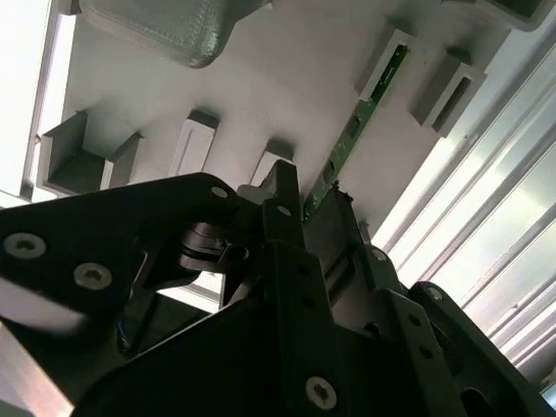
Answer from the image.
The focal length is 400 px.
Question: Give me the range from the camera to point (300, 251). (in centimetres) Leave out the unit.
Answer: 9.6

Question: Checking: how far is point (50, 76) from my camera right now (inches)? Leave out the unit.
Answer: 9.2

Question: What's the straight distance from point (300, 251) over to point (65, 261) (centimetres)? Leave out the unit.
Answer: 5.0

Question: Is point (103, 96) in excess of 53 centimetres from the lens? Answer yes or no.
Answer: No.

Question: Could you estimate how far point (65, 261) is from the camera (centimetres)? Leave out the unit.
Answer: 6.9

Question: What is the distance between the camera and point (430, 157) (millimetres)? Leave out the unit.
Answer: 247

